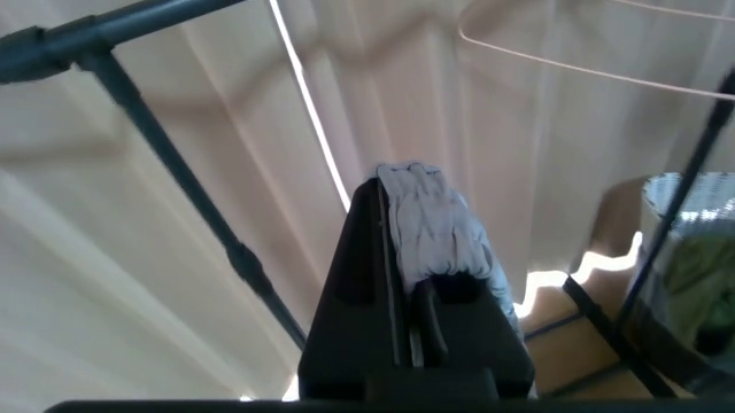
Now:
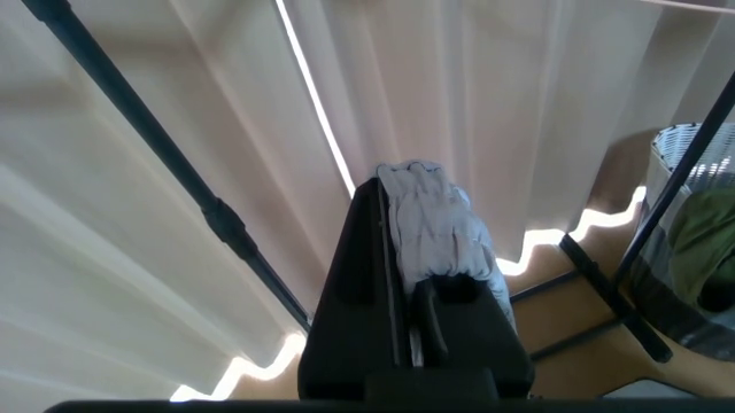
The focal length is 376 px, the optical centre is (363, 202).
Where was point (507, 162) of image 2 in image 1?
[505, 207]
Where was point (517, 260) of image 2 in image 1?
[521, 302]
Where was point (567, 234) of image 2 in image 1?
[570, 276]
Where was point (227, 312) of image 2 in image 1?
[237, 348]
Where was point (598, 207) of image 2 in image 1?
[600, 250]
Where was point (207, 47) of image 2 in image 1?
[234, 108]
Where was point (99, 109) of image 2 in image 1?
[138, 160]
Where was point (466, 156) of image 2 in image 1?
[466, 201]
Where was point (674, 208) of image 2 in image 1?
[665, 252]
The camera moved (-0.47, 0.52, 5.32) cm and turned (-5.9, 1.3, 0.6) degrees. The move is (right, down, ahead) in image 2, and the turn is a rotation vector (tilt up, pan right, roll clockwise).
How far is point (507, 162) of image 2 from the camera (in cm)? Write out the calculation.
In image 1: (505, 207)
Lens distortion: small
Corrected for the turn = (505, 207) rotated by (5.9, -1.3, -0.6) degrees = (496, 167)
Disparity in x = 496 - 507 = -11 px
Pixels from centre = 496 - 363 = 133 px
Depth = (focal length * move right - pixels from centre * move ahead) / disparity = (376 * (-0.47) - 133 * 5.32) / (-11) = (-176.72 - 707.56) / (-11) = -884.28 / (-11) = 80.4 cm
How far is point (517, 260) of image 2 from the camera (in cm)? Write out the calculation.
In image 1: (521, 302)
Lens distortion: small
Corrected for the turn = (521, 302) rotated by (5.9, -1.3, -0.6) degrees = (509, 259)
Disparity in x = 509 - 517 = -8 px, too small to triangulate
Depth by eye: about 112.8 cm
